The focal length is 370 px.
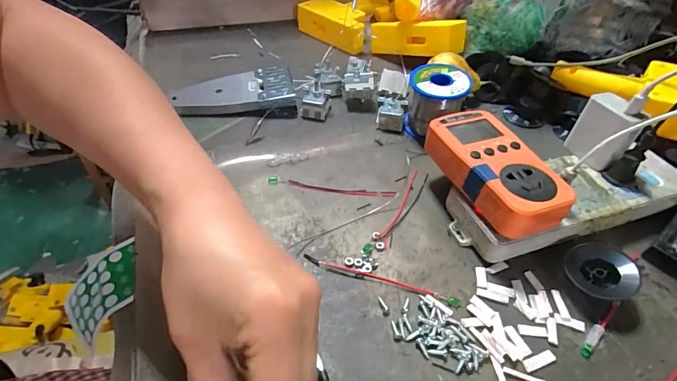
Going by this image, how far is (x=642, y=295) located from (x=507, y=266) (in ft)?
0.342

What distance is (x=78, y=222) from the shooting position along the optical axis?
1278mm

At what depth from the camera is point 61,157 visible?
1466 mm

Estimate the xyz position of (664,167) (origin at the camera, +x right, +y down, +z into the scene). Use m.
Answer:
(0.315, -0.022, 0.361)

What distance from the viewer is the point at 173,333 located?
0.163 metres

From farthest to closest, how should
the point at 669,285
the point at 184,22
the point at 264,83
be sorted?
the point at 184,22, the point at 264,83, the point at 669,285

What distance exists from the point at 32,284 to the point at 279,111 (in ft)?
3.034

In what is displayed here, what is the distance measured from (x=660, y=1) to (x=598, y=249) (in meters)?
0.381

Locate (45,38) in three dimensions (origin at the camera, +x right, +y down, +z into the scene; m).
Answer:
(-0.178, -0.092, 0.227)

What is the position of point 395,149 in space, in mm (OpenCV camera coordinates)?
(64, -45, 418)

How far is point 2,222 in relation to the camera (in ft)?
4.195

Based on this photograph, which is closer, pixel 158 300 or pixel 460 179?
pixel 158 300

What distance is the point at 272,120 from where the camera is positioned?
0.448 metres

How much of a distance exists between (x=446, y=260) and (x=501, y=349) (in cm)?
7.9

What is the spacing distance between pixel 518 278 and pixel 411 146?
18.0 cm

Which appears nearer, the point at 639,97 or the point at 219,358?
the point at 219,358

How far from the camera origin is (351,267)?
0.305 metres

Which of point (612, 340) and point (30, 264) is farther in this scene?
point (30, 264)

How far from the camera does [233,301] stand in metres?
0.154

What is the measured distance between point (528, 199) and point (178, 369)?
27.4cm

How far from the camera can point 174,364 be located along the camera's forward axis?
0.253 metres

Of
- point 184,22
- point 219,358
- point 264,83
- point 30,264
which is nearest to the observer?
point 219,358

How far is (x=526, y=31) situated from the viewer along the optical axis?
0.503 metres
